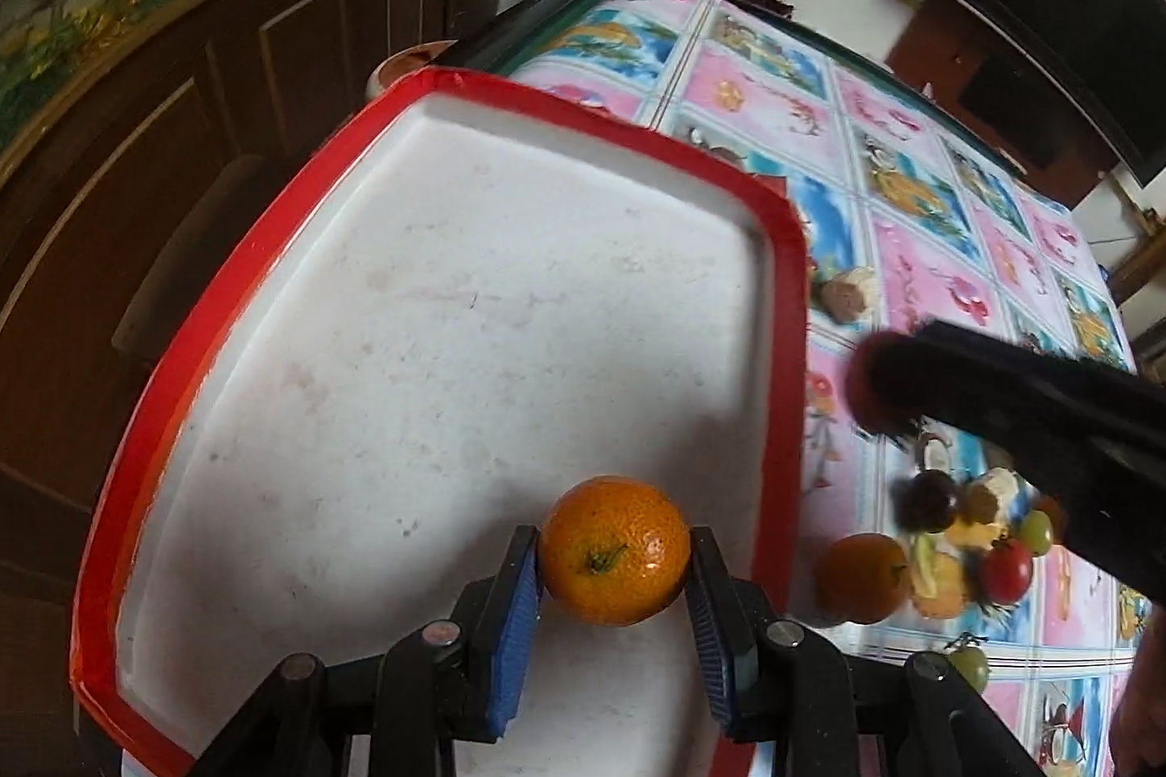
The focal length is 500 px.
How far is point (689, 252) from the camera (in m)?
0.214
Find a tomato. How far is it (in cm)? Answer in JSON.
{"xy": [1010, 565], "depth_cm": 16.7}
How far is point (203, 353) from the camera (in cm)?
12.0
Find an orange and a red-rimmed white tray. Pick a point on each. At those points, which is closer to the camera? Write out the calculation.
Orange: at (611, 544), depth ≈ 9.6 cm
Red-rimmed white tray: at (504, 293), depth ≈ 17.8 cm
Depths: 9.6 < 17.8
Closer to the camera: orange
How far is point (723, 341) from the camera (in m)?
0.197
